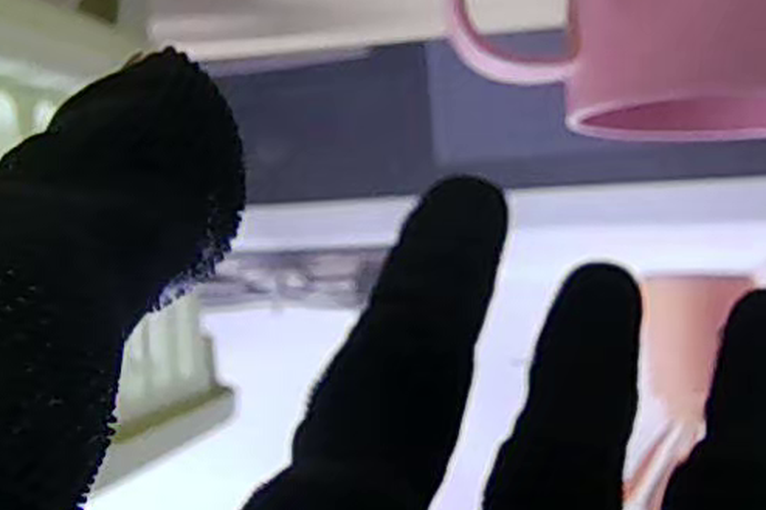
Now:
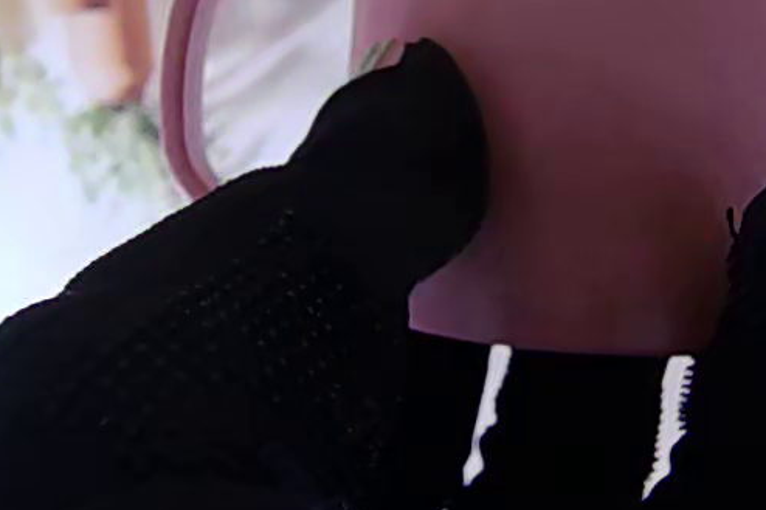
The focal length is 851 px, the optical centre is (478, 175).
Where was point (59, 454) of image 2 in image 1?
on the gripper
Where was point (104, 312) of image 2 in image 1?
on the gripper
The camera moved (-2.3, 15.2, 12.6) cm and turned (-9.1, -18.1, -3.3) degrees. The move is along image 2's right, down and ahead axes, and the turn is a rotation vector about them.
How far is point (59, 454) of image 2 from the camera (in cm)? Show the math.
Same point in image 1: it moves with the camera, so can't triangulate
Depth by eye: about 6.0 cm
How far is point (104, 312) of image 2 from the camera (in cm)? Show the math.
Same point in image 1: it moves with the camera, so can't triangulate
Depth by eye: about 6.7 cm
